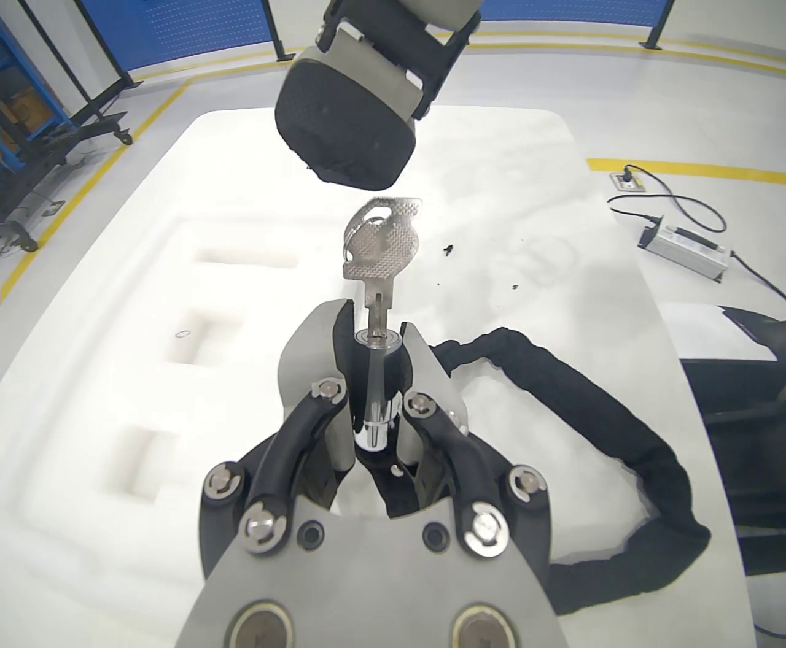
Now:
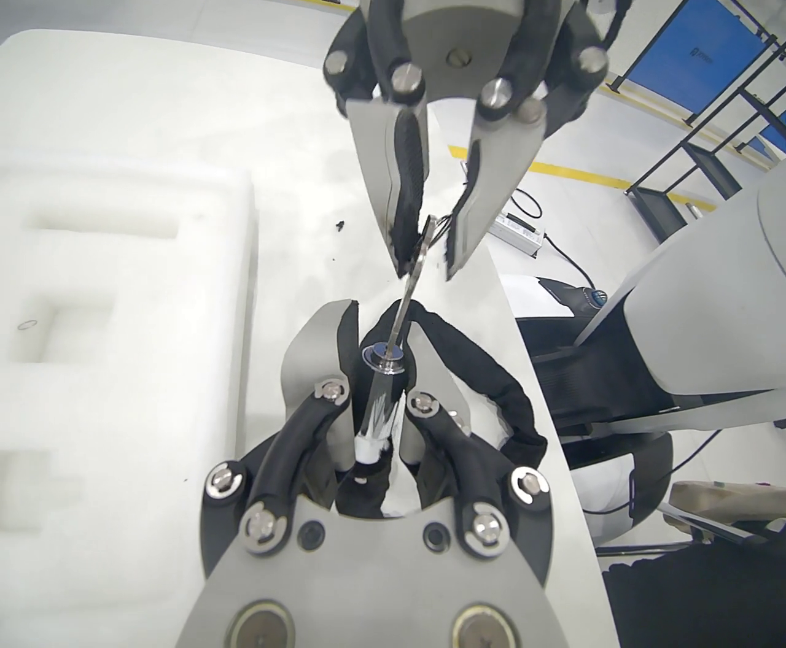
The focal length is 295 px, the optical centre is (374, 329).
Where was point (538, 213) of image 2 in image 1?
[720, 227]
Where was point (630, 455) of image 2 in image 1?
out of view
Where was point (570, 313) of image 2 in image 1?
[771, 355]
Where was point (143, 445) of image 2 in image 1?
[242, 441]
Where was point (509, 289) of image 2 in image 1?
[676, 322]
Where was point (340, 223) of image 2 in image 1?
[448, 247]
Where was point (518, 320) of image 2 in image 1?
[685, 362]
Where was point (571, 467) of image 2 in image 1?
[752, 570]
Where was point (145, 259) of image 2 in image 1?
[271, 284]
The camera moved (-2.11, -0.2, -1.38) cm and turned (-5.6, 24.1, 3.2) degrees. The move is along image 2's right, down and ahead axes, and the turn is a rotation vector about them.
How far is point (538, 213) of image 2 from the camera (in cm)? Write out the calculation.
In image 1: (720, 227)
Lens distortion: too large to triangulate
Depth by eye ~ 149.6 cm
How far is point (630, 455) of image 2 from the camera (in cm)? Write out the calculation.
In image 1: out of view, so can't triangulate
Depth by eye ~ 54.7 cm
